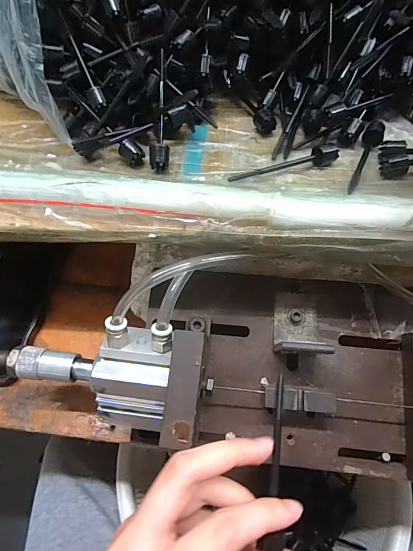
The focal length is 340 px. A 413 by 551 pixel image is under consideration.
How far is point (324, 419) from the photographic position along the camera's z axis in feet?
0.865

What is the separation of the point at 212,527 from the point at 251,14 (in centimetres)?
33.0

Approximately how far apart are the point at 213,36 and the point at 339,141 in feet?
0.418

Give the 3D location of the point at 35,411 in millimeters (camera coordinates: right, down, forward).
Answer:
(-152, 121, 301)

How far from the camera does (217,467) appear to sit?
17.0cm

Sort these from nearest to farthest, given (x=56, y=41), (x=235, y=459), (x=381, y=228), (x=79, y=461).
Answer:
(x=235, y=459) < (x=381, y=228) < (x=56, y=41) < (x=79, y=461)

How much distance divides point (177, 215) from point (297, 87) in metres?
0.155

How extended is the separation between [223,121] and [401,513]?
0.475m

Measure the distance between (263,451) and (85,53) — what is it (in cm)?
30.4

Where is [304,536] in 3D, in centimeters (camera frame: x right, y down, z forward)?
(13.1, 34.9, 45.2)

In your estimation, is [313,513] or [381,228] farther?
[313,513]

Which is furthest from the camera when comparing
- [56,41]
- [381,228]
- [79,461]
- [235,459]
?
[79,461]

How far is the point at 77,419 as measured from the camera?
0.968ft

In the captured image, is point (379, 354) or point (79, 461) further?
point (79, 461)

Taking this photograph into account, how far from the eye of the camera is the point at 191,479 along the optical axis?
0.533ft

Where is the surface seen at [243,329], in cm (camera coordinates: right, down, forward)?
(3.1, 4.5, 28.4)

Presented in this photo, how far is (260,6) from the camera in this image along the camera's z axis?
0.255 meters

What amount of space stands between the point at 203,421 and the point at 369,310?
0.163m

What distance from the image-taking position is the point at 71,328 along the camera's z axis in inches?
13.59

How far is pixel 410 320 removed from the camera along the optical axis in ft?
0.905

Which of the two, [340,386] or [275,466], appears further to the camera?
[340,386]

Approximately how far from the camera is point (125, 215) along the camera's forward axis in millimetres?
229

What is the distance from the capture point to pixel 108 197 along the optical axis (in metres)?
0.227
